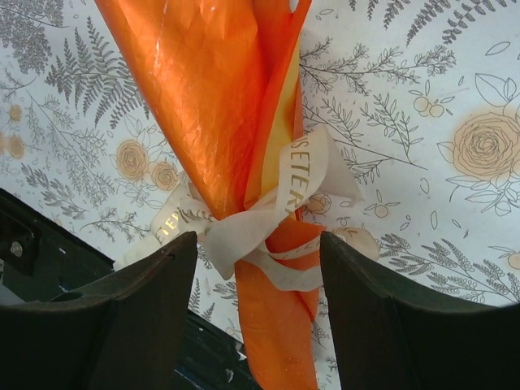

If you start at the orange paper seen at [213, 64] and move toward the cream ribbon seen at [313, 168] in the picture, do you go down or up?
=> down
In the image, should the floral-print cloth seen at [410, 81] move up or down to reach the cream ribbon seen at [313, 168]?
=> down
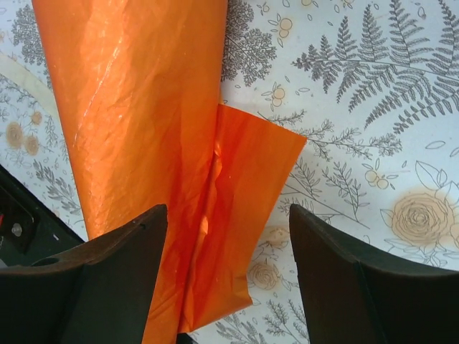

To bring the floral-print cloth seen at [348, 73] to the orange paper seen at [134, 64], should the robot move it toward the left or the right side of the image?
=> left
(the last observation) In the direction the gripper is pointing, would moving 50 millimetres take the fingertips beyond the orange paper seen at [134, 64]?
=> no
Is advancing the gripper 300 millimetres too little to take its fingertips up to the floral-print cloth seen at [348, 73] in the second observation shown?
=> no
